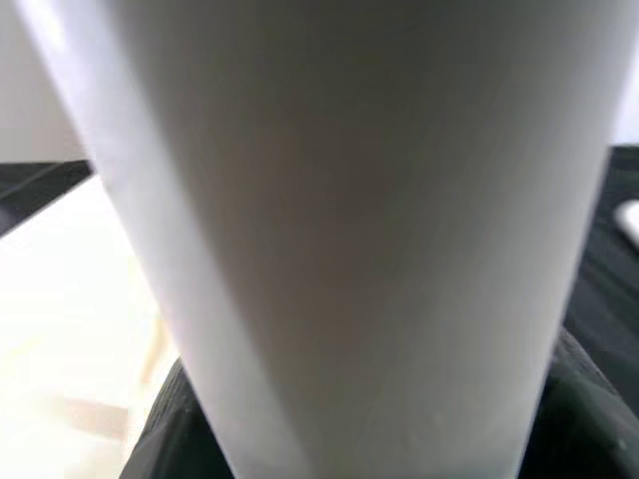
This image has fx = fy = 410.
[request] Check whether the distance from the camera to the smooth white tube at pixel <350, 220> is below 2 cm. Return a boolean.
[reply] false
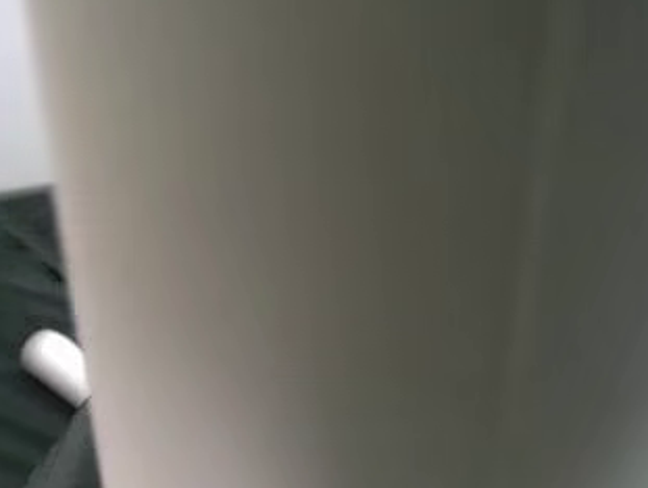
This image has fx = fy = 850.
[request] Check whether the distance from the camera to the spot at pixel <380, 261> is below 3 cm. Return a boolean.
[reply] false
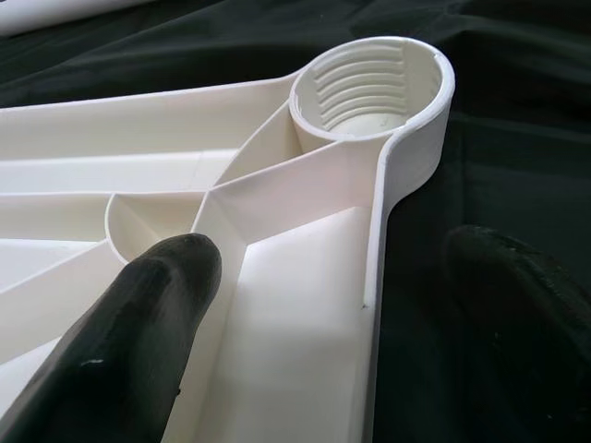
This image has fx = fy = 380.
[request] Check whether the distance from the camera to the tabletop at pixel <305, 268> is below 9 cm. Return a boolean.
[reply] false
